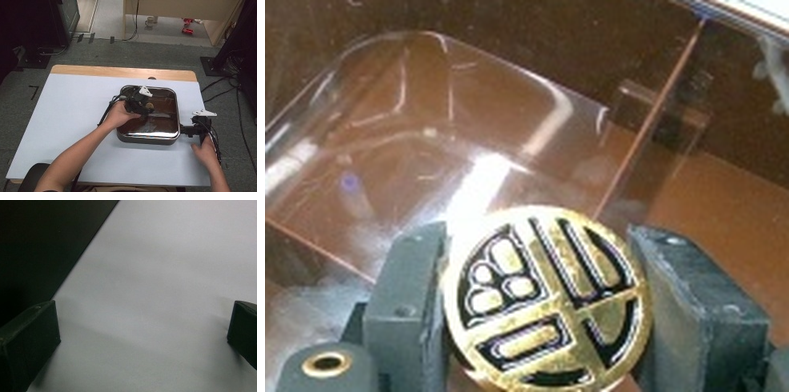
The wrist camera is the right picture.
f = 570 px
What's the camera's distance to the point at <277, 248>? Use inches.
Somewhere near 6.1 in.
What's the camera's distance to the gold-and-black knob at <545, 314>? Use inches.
Somewhere near 3.5 in.
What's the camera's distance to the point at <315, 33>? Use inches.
Somewhere near 8.4 in.
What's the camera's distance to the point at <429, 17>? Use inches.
Somewhere near 9.3 in.
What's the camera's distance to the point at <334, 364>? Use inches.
Somewhere near 2.7 in.
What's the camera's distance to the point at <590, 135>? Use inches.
Somewhere near 8.8 in.
